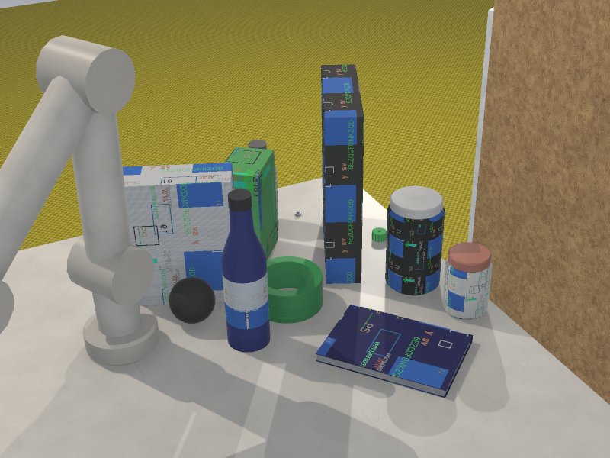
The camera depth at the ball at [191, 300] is 121 cm.
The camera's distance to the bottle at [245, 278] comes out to 113 cm.
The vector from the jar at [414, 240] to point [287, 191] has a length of 40 cm.
